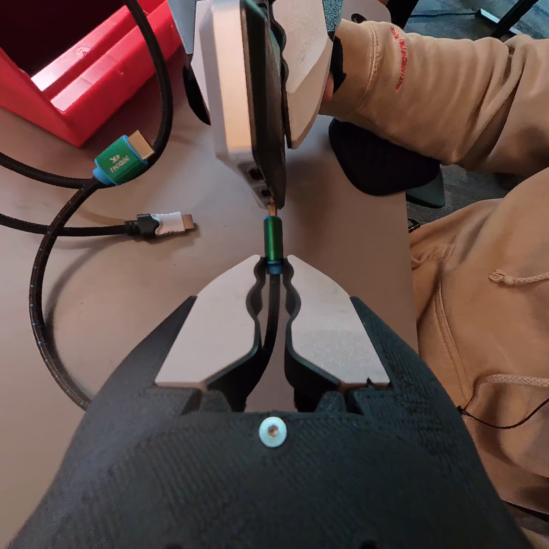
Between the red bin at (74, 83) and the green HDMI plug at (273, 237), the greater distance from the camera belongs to the red bin.
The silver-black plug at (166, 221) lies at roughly 20.7 centimetres from the camera.
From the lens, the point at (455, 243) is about 29.9 centimetres away.
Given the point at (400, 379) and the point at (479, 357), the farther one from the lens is the point at (479, 357).
